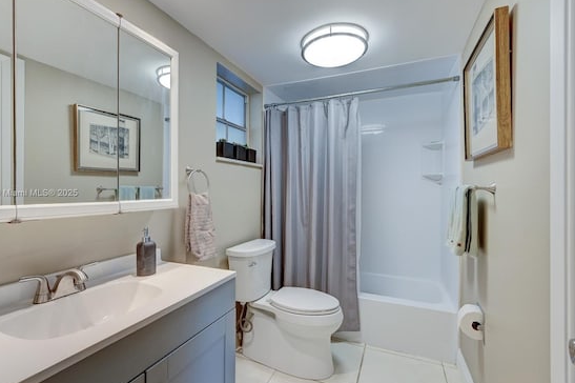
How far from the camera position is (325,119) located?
2275mm

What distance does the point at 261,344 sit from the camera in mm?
1905

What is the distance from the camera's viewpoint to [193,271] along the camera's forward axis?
1237mm

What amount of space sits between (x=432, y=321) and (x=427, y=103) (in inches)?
81.1

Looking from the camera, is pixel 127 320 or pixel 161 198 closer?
pixel 127 320

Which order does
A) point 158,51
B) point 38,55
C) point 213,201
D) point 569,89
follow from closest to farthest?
point 569,89
point 38,55
point 158,51
point 213,201

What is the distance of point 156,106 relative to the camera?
52.2 inches

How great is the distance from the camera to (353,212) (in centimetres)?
216

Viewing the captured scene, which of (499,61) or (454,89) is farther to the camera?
(454,89)

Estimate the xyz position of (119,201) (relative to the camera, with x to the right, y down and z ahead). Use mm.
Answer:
(-721, 43, 1104)

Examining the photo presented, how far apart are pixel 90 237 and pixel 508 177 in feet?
5.76

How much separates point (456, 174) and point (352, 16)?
4.35ft

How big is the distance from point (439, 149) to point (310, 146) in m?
1.37

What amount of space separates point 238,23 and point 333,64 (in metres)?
0.66

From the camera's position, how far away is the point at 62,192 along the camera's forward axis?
0.93m

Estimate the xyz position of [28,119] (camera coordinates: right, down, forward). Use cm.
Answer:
(-85, -24, 84)

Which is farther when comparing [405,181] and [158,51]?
[405,181]

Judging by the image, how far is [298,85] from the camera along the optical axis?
253 cm

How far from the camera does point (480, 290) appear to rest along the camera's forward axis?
1.43 meters

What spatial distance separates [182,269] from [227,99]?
147cm

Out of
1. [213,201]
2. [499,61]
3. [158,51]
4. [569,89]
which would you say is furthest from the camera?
[213,201]

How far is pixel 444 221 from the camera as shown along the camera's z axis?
2578 millimetres

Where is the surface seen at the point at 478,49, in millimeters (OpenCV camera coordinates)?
(986, -731, 1403)
